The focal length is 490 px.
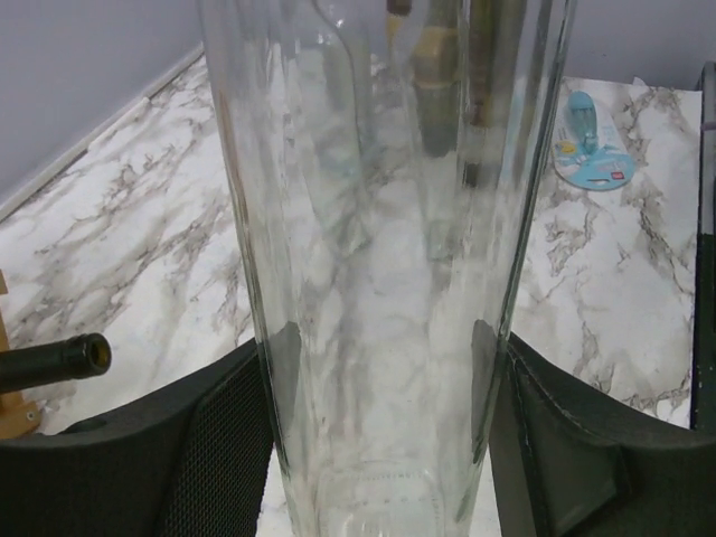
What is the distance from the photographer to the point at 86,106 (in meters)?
0.681

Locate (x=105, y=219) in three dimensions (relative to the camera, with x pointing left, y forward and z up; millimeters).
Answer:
(274, 558, 53)

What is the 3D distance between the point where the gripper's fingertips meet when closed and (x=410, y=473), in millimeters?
51

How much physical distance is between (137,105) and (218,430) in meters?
0.736

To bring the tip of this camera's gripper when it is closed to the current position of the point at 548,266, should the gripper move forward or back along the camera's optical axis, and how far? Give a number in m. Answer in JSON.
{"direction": "forward", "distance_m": 0.269}

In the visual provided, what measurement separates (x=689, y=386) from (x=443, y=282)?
13.72 inches

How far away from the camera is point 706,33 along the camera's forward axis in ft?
1.770

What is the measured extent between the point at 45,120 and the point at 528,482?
72.9 cm

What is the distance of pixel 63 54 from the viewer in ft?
2.100

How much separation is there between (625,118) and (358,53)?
58.2 cm

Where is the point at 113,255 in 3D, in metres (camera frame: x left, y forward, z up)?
(0.246, 0.517, 0.013)

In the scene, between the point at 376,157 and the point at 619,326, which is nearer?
the point at 376,157

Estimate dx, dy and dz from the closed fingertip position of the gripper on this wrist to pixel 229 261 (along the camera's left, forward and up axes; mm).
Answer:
(131, 336, 28)

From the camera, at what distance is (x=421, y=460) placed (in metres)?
0.101

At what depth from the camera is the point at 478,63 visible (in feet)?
0.208

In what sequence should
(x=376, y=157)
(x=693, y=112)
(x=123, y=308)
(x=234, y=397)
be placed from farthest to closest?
(x=693, y=112), (x=123, y=308), (x=234, y=397), (x=376, y=157)

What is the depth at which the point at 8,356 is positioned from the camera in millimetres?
340

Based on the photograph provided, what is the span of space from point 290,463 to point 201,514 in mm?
31

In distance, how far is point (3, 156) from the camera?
608 mm

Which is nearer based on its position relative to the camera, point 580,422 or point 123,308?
point 580,422

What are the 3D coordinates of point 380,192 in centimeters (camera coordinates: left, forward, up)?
(-0.4, 7.2, 1.1)

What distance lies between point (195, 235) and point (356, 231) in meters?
0.474

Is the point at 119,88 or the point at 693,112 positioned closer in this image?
the point at 693,112

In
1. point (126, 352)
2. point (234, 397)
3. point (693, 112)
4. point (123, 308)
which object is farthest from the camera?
point (693, 112)

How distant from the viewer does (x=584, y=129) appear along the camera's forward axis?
0.522 meters

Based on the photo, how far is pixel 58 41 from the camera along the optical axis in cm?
63.1

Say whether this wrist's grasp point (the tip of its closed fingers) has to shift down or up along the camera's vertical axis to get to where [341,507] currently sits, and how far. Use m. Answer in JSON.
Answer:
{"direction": "down", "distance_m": 0.035}
